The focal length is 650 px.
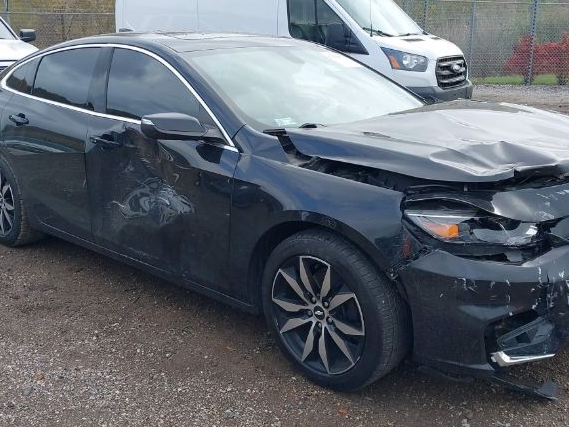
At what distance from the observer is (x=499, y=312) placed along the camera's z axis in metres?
2.72

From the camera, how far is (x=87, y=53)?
14.3ft

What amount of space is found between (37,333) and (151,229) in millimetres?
919

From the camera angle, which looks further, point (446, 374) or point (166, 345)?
point (166, 345)

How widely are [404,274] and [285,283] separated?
69 cm

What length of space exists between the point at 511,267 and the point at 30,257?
372cm

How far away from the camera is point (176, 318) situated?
13.2 feet

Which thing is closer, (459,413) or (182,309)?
(459,413)

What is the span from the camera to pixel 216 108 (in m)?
3.56

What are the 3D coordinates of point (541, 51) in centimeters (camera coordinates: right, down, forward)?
(656, -413, 1640)

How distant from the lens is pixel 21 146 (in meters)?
4.70

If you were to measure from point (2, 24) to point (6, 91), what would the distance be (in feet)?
18.8

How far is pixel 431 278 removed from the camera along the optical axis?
2.76 metres

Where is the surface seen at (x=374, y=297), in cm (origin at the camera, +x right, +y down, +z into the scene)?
(40, 37, 289)

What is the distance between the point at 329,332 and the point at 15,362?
1748 millimetres

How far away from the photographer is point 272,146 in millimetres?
3324

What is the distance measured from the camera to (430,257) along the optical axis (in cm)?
277

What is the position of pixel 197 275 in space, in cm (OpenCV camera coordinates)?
(-48, 35, 366)

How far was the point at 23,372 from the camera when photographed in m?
3.49

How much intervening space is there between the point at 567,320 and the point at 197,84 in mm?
2247

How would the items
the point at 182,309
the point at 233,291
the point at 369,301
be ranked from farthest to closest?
the point at 182,309
the point at 233,291
the point at 369,301

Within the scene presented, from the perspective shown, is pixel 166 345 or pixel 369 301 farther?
pixel 166 345

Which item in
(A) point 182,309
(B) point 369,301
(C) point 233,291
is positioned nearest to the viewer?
(B) point 369,301
